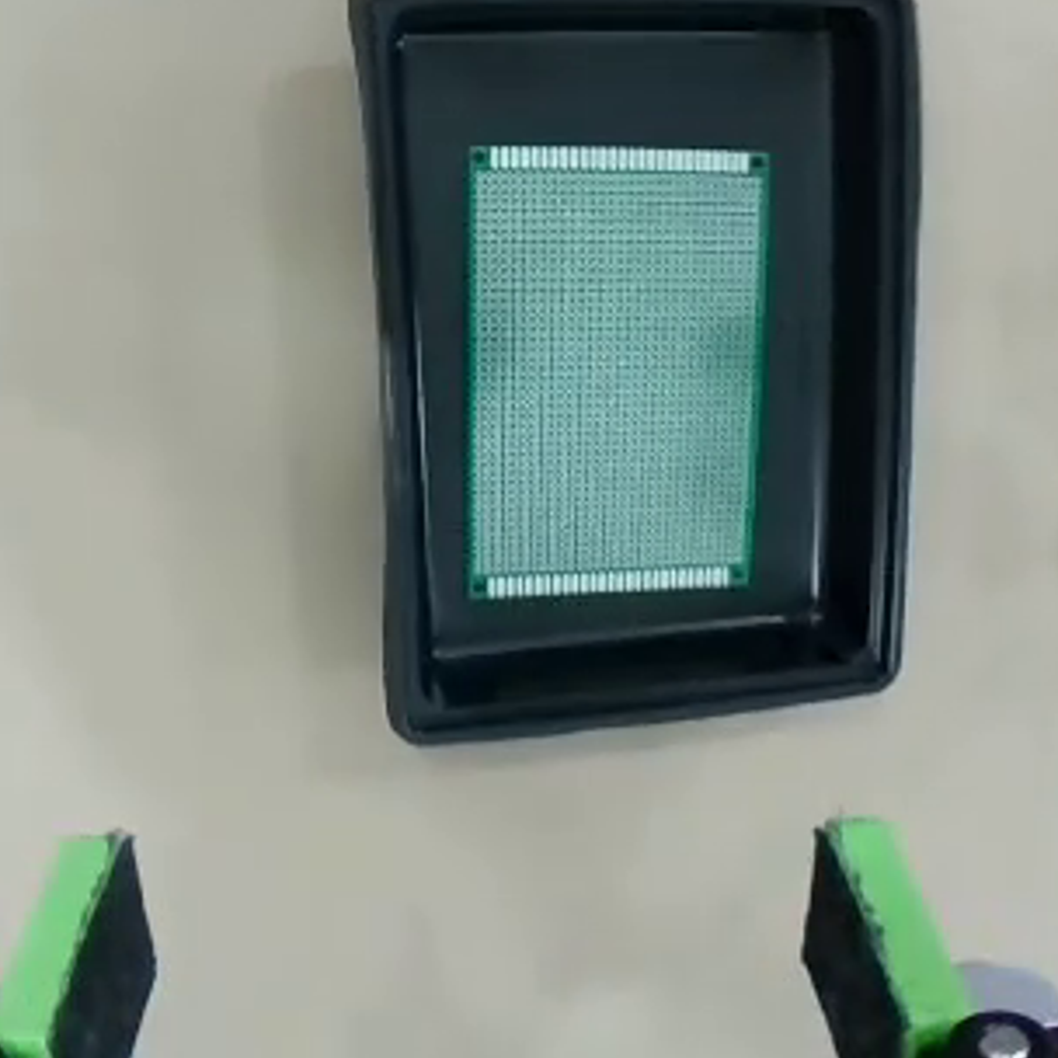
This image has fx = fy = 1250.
[request] What is the distance between the camera and the pale green perforated board?
A) 321 millimeters
B) 984 millimeters
C) 562 millimeters
D) 1723 millimeters
[reply] A) 321 millimeters
[request] Looking at the picture, what's the actual width of the pale green perforated board?
A) 79 millimeters
B) 49 millimeters
C) 19 millimeters
D) 31 millimeters
[reply] A) 79 millimeters
[request] Length of the pale green perforated board (longest side)?
A) 524 millimeters
B) 251 millimeters
C) 121 millimeters
D) 1092 millimeters
[reply] C) 121 millimeters
[request] How far is it from the pale green perforated board at pixel <621, 259> over to the shallow black plastic tray at pixel <791, 60>?
A) 48 millimeters
B) 32 millimeters
C) 22 millimeters
D) 71 millimeters
[reply] D) 71 millimeters
